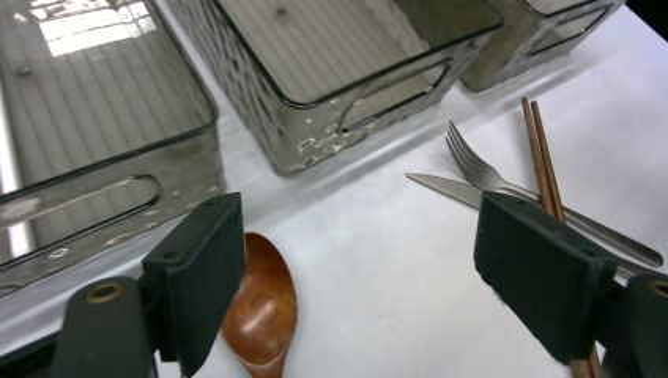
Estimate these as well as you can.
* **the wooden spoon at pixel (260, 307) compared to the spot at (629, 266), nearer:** The wooden spoon at pixel (260, 307)
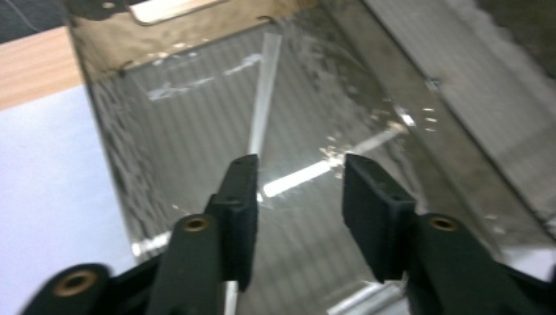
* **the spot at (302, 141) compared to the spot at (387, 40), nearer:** The spot at (387, 40)
